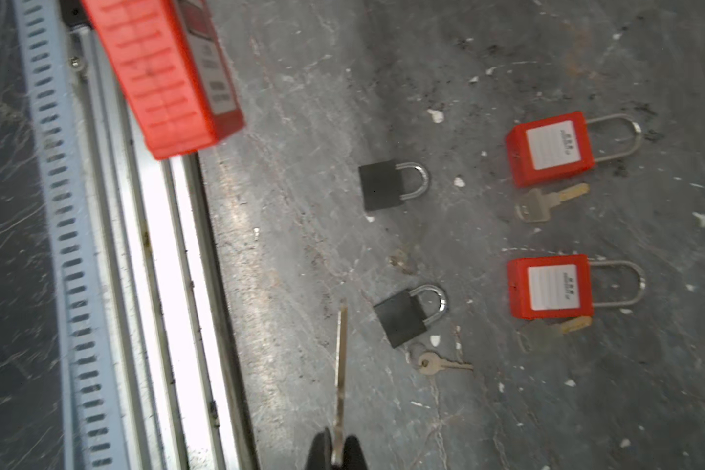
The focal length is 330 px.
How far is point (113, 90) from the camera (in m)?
0.28
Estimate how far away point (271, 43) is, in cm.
27.3
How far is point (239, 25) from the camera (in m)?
0.28
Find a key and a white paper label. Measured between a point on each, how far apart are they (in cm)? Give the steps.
Key: pixel (533, 210), depth ~ 24.3 cm
White paper label: pixel (553, 141), depth ~ 22.7 cm
Gap in the image plane ~ 4.2 cm
Depth gap = 24.3 - 22.7 = 1.6 cm
Straight-line distance = sqrt(gap in the image plane**2 + depth gap**2) = sqrt(4.2**2 + 1.6**2) = 4.5 cm
